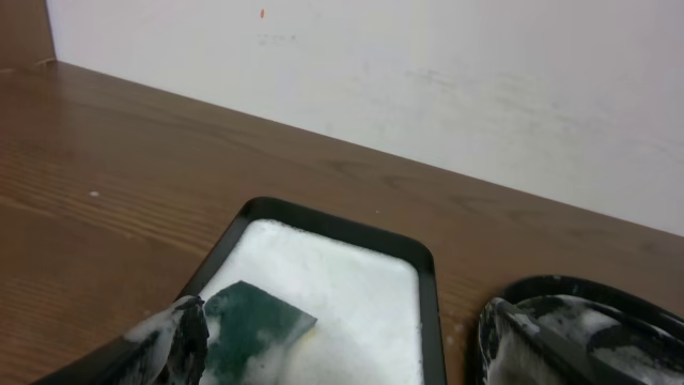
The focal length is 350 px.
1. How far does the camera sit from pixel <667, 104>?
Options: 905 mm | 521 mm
521 mm
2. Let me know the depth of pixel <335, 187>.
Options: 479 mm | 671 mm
479 mm
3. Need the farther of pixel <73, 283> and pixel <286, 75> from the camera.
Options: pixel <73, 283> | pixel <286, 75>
pixel <286, 75>
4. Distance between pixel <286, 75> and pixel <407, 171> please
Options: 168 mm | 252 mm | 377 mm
252 mm
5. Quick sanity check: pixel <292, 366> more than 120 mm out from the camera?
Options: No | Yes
Yes
